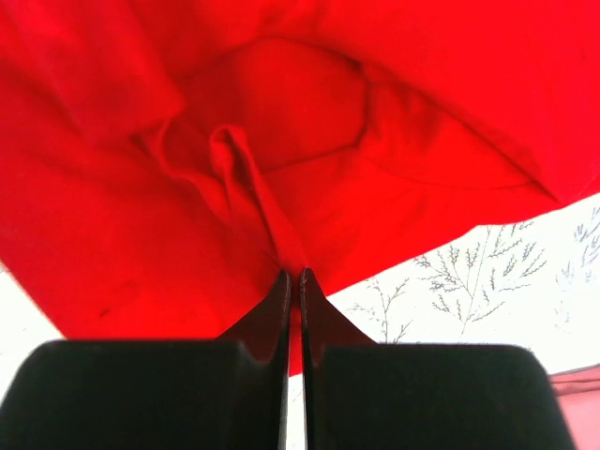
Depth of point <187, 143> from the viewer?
Around 17.9 cm.

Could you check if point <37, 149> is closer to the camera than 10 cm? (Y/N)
N

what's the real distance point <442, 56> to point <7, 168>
About 21.2 cm, straight-line.

